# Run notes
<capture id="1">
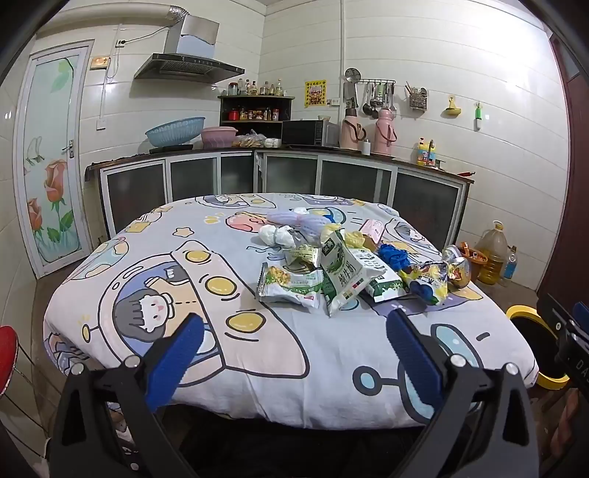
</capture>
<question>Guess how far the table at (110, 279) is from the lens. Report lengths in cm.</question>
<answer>28 centimeters</answer>
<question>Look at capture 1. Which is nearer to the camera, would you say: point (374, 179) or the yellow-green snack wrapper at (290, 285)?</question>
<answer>The yellow-green snack wrapper at (290, 285)</answer>
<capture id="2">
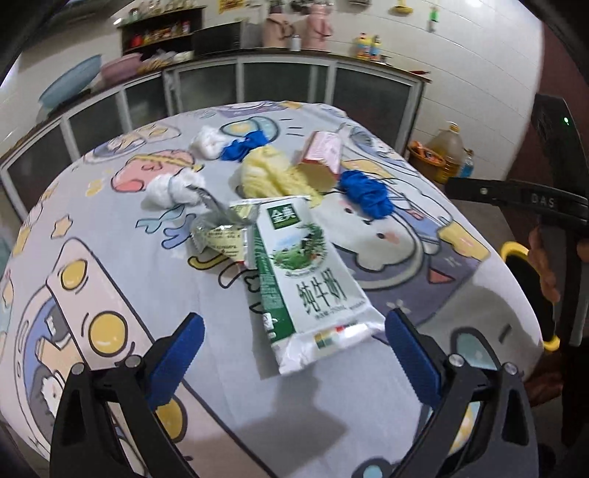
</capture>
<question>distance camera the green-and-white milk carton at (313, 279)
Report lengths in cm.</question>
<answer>17 centimeters</answer>
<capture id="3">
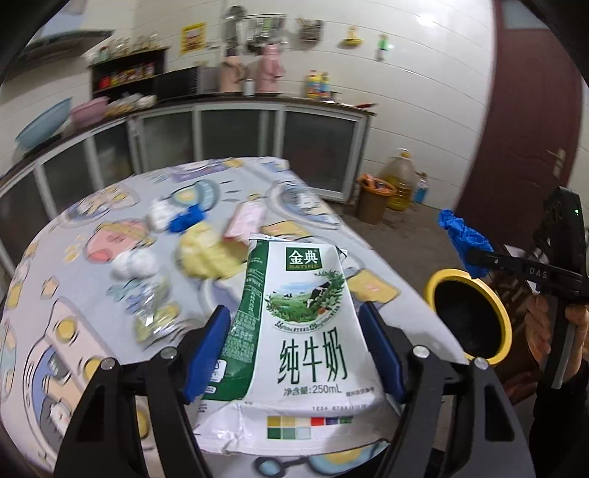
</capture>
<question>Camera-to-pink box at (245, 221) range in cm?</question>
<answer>38 centimeters</answer>
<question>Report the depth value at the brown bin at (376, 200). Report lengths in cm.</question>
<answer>141 centimeters</answer>
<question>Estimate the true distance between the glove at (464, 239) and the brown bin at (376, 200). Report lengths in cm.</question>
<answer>130 centimeters</answer>
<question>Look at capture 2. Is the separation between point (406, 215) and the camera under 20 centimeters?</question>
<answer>No</answer>
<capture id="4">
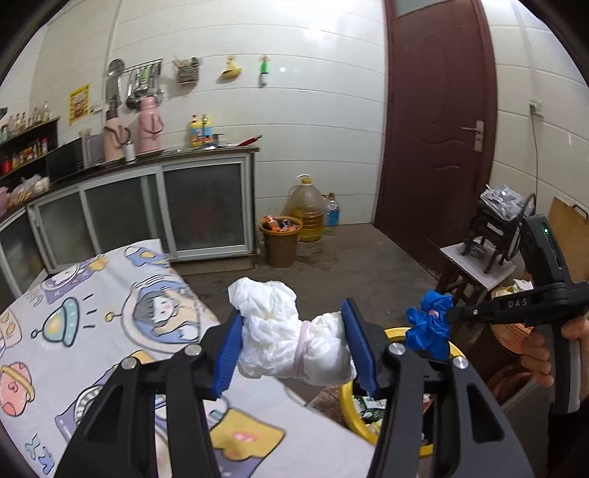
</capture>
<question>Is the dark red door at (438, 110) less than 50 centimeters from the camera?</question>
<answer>No</answer>
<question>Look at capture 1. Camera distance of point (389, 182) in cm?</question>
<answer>138 centimeters</answer>
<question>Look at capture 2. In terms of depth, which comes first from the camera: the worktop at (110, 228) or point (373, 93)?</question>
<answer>The worktop at (110, 228)</answer>
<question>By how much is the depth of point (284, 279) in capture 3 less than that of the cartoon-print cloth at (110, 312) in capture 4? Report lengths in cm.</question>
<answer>20 centimeters</answer>
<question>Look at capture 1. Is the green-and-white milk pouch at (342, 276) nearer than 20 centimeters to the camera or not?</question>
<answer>No</answer>
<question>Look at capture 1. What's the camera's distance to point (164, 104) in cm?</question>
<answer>154 centimeters</answer>
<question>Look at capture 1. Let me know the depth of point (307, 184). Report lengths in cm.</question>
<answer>177 centimeters</answer>
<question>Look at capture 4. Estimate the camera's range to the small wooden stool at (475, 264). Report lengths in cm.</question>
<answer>73 centimeters</answer>
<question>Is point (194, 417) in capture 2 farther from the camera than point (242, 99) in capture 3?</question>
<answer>No</answer>
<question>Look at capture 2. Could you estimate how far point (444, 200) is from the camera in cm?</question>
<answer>31 centimeters</answer>
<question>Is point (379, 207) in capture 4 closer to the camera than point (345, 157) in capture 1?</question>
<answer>No</answer>
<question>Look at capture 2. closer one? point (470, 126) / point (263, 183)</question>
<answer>Point (263, 183)</answer>
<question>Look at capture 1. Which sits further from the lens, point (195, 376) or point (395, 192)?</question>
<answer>Point (395, 192)</answer>
